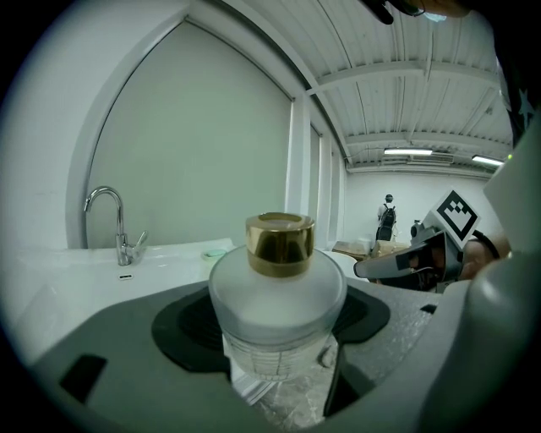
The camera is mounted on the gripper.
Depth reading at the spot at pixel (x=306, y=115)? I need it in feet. About 4.6 feet.
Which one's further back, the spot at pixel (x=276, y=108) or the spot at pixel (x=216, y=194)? The spot at pixel (x=276, y=108).
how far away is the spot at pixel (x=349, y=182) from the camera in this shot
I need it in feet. About 12.3 feet.
